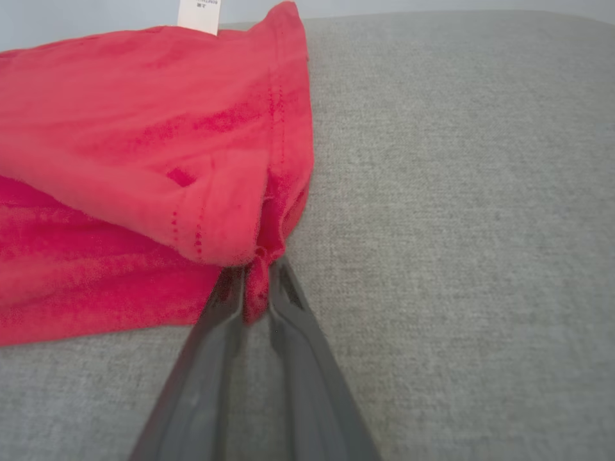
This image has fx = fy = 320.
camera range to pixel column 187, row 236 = 8.4 cm.
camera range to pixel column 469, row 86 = 17.9 cm.
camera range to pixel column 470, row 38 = 22.5 cm.
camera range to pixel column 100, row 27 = 37.4 cm.
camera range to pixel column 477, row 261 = 10.9 cm.
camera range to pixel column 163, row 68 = 18.3 cm.
